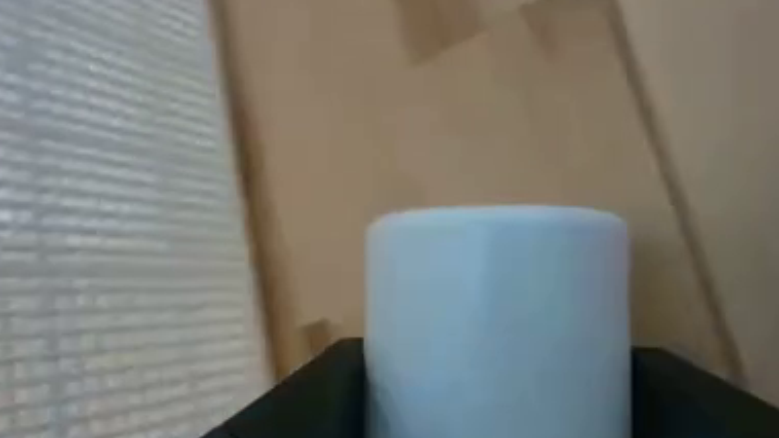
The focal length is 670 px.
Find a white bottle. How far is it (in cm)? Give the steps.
Pixel: (496, 399)
Edge pixels: (368, 410), (627, 410)
Size in pixels = 627 - 368 = 259 px
Real size: about 3.6 cm
Distance = focal length * real size / size in pixels = 670 * 3.6 / 259 = 9.3 cm
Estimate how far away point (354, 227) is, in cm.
13.8
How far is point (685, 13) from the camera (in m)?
0.106
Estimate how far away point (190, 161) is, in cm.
14.6
